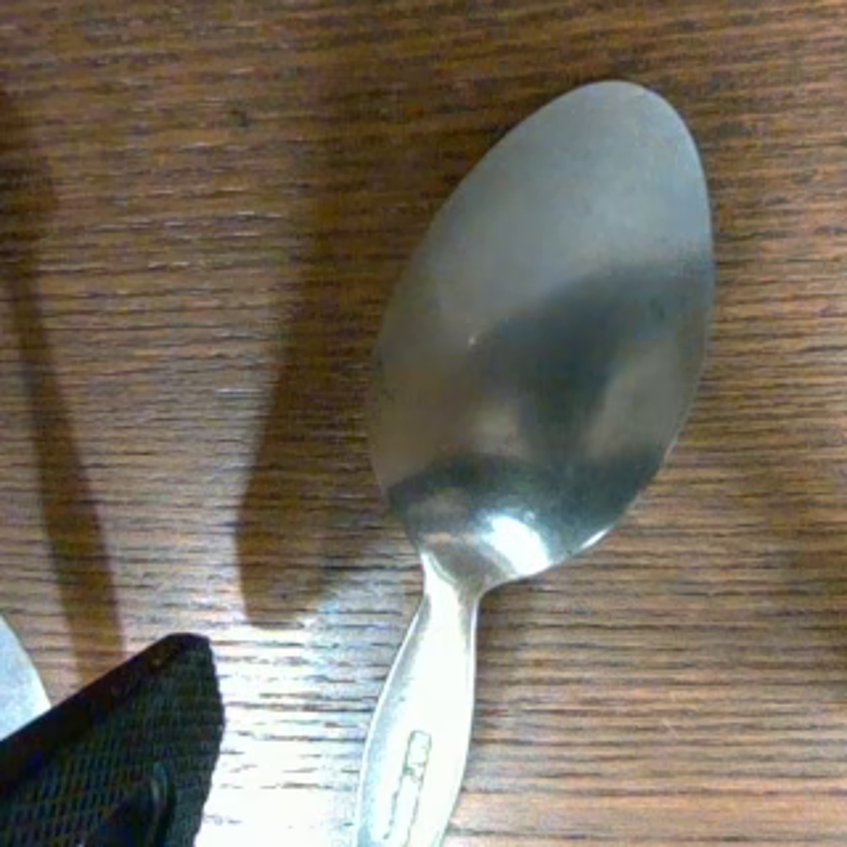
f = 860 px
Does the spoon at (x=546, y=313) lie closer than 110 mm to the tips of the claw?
yes
